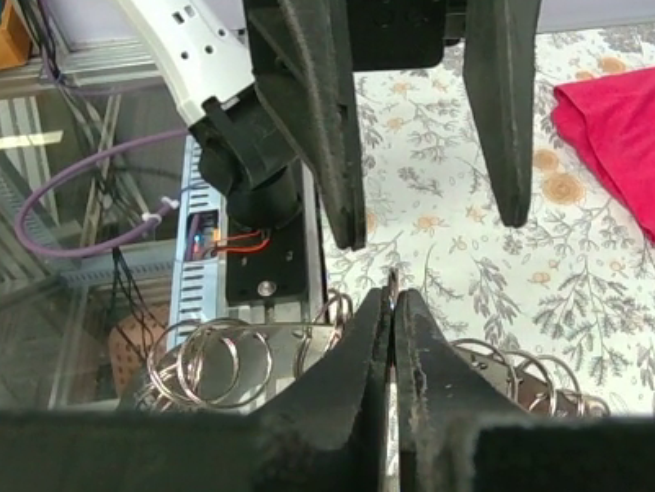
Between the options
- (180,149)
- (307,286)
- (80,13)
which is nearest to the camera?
(307,286)

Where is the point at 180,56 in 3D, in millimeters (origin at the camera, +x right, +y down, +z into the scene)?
(-104, -135, 463)

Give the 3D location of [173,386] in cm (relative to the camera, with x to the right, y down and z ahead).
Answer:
(-11.9, 11.0, 52.0)

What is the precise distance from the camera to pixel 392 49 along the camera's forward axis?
198 millimetres

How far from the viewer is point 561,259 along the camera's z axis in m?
0.545

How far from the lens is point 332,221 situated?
0.147m

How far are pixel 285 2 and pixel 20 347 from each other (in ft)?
1.650

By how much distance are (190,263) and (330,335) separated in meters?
0.151

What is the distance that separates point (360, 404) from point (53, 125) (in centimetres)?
72.5

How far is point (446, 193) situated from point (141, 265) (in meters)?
0.288

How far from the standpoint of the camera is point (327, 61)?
13.9 centimetres

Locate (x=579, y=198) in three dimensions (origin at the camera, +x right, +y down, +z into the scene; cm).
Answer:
(23.7, -4.5, 58.1)

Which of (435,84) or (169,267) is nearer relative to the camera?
(169,267)

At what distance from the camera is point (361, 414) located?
7.9cm

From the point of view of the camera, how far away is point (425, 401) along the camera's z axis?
0.270 ft

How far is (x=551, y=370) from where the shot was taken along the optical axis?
1.596 feet

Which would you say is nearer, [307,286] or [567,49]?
[307,286]

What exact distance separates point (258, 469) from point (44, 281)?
615mm

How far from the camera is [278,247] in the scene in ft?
1.886

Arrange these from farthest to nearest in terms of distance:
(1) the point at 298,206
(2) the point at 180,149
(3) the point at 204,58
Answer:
(2) the point at 180,149
(1) the point at 298,206
(3) the point at 204,58

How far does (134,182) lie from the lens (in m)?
0.661

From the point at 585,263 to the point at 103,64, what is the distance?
23.14 inches

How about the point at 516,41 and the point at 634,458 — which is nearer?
the point at 634,458
